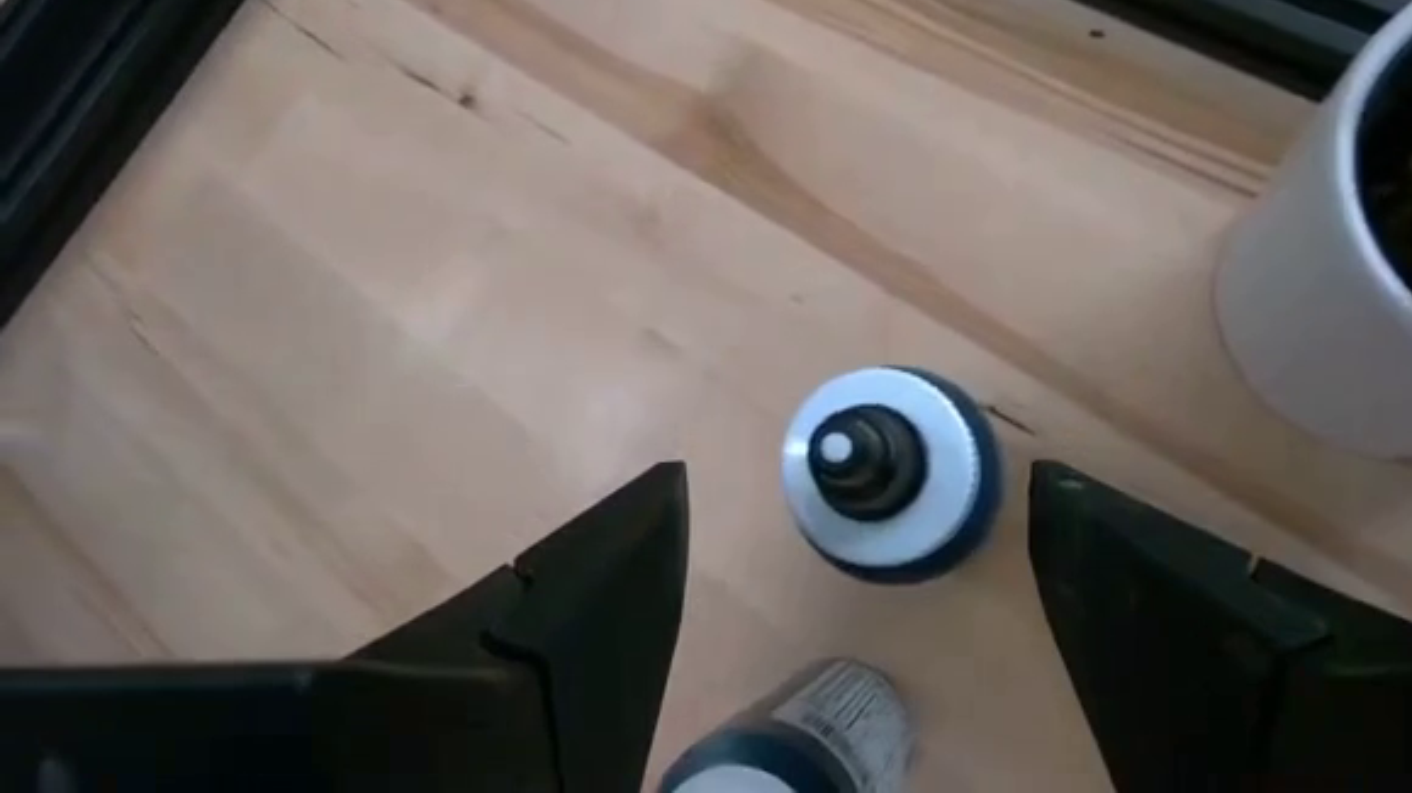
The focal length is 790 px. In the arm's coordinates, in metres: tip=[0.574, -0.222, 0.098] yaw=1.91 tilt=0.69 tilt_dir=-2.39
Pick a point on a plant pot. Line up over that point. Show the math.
Plant pot: pixel (1349, 356)
Where the gripper would land: (955, 527)
Error right in the image ≈ 0.075 m
Error up in the image ≈ 0.027 m
Image right, in the arm's axes = (cos(yaw), sin(yaw)) = (cos(1.91), sin(1.91)) = (-0.333, 0.943)
Image up, in the arm's axes = (-sin(yaw), cos(yaw)) = (-0.943, -0.333)
Move = error right × image right + error up × image up = 0.075 × (-0.333, 0.943) + 0.027 × (-0.943, -0.333) = (-0.050, 0.062) m
Target = tip + move = (0.574, -0.222) + (-0.050, 0.062) = (0.524, -0.160) m
Distance to move = √((-0.050)² + 0.062²) = 0.080 m
Lined up before moving (within 0.02 m)? 0.080 ≥ 0.02, so no
